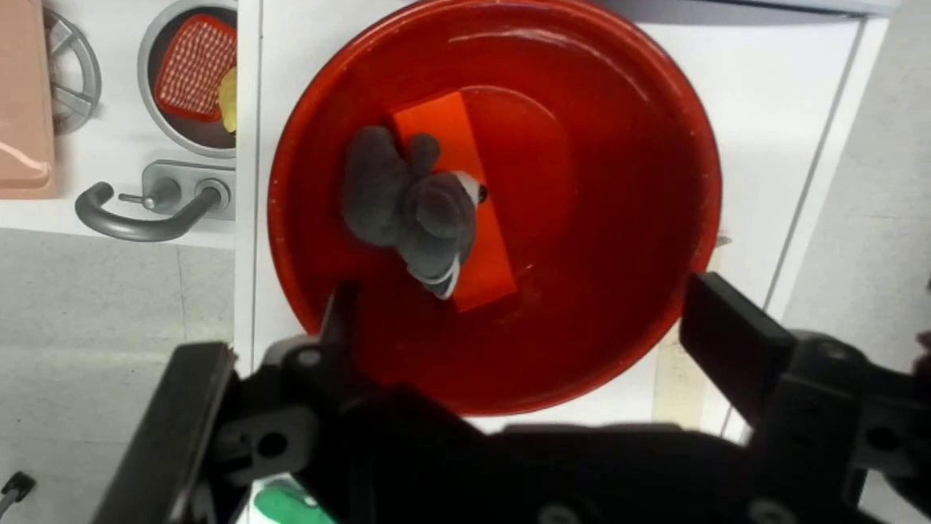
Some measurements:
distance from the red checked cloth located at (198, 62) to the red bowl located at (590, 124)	49.7 cm
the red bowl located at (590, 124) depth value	23.6 cm
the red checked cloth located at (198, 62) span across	6.1 cm
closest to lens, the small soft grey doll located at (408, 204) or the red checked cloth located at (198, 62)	The small soft grey doll
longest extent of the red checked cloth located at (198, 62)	10.7 cm
